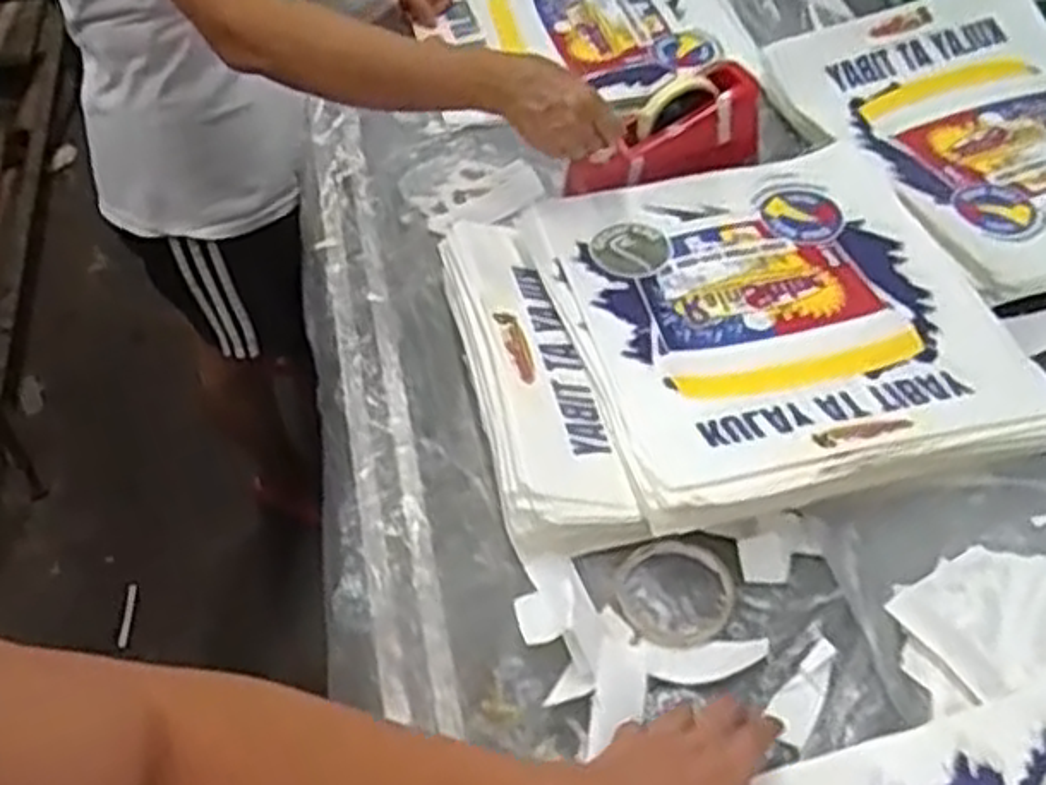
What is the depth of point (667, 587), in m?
0.776
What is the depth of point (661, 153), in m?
1.038
